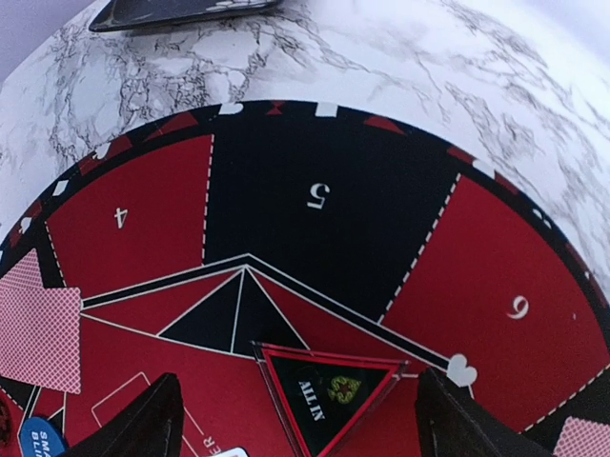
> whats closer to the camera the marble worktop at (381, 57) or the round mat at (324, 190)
the round mat
